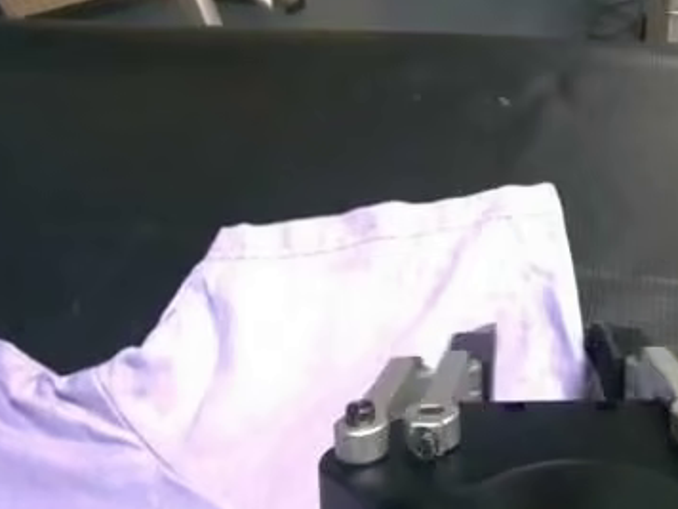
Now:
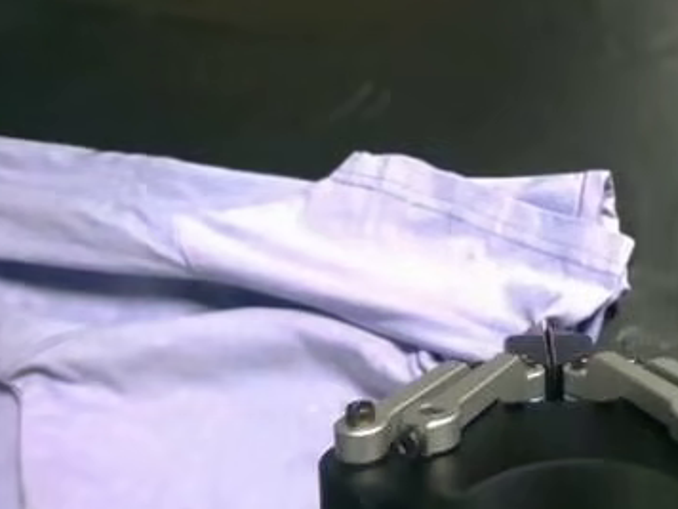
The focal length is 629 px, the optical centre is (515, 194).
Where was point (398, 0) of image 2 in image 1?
[209, 191]
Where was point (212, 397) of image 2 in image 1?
out of view
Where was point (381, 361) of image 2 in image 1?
out of view
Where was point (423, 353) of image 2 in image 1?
out of view
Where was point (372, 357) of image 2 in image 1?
out of view
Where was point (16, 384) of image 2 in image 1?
out of view
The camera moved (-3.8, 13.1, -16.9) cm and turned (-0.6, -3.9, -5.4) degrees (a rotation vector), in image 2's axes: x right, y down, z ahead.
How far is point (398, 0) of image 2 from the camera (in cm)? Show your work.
Match in image 1: (209, 191)
Lens distortion: small
Corrected for the turn = (209, 191) rotated by (0.6, 3.9, 5.4) degrees = (262, 159)
Parallax in y = 159 - 0 = 159 px
Pixels from centre = 159 - 194 = -35 px
Depth = (focal length · move down - pixels from centre · move ahead) / parallax = (629 · 13.1 - (-35) · (-16.9)) / 159 = (8239.9 - 591.5) / 159 = 7648.4 / 159 = 48.1 cm
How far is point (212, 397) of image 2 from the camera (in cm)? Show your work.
Match in image 1: out of view, so can't triangulate
Depth ≈ 25.6 cm
